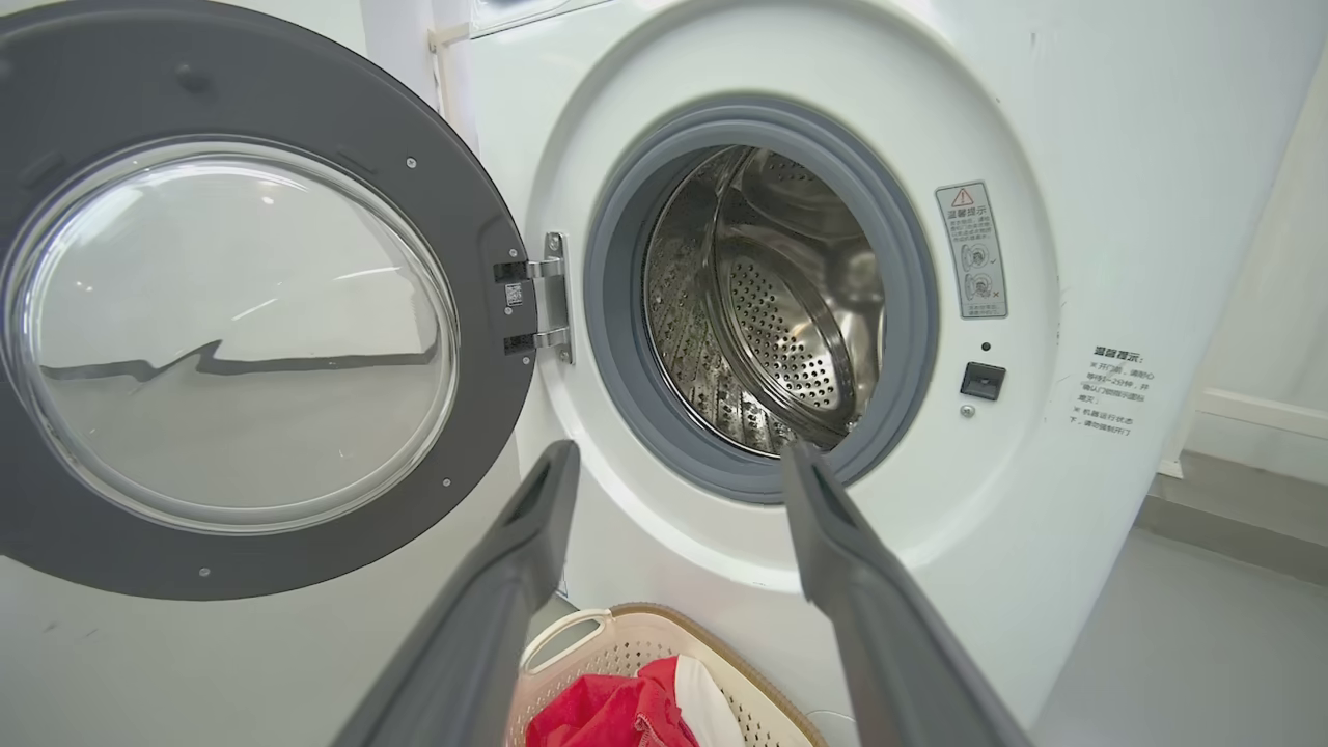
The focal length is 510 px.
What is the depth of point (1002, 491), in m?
0.315
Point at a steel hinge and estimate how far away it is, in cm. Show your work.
Pixel: (551, 268)
Opposite edges: (545, 236), (553, 349)
Apparent size = sqrt((553 - 545)^2 + (349 - 236)^2) = 113 px
Real size: about 11.7 cm
Distance = focal length * real size / apparent size = 510 * 11.7 / 113 = 52.8 cm
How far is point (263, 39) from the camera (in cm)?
32.7
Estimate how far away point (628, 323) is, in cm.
54.8
